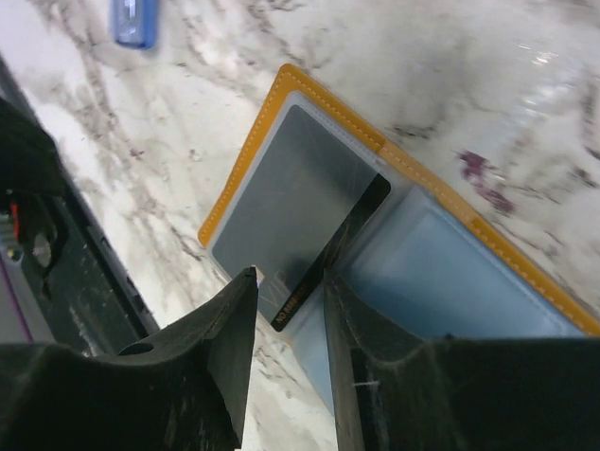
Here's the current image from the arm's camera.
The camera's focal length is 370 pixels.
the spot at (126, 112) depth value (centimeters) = 23.7
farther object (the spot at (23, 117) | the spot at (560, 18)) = spot at (560, 18)
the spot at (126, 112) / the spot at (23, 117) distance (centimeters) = 16.9
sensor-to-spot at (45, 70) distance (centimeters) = 29.4
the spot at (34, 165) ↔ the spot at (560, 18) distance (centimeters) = 14.5
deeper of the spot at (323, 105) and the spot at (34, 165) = spot at (323, 105)
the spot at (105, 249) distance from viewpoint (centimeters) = 30.0
